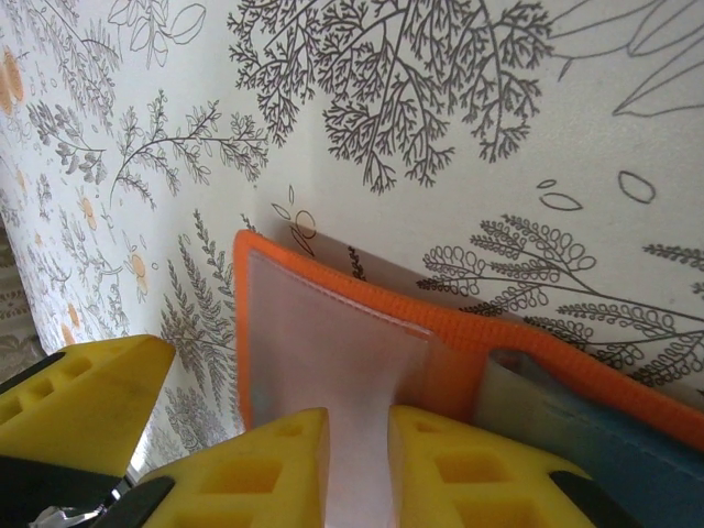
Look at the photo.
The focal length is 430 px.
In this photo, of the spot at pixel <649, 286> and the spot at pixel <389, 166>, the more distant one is the spot at pixel <389, 166>.
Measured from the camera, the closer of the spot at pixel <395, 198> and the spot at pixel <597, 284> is the spot at pixel <597, 284>.
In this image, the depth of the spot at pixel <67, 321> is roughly 341 mm.
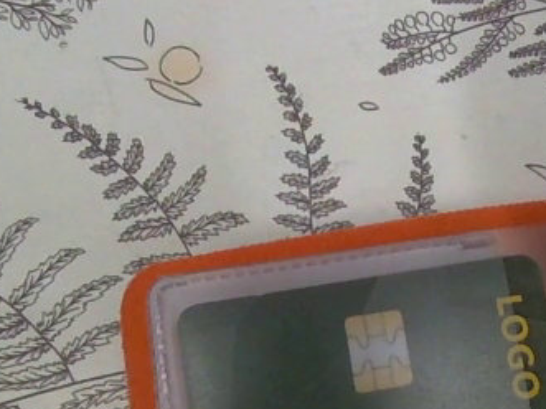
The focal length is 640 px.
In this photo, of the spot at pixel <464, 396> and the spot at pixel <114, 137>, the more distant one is the spot at pixel <114, 137>.
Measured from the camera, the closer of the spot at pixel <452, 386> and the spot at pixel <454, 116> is the spot at pixel <452, 386>.
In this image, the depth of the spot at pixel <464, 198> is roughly 107 mm.
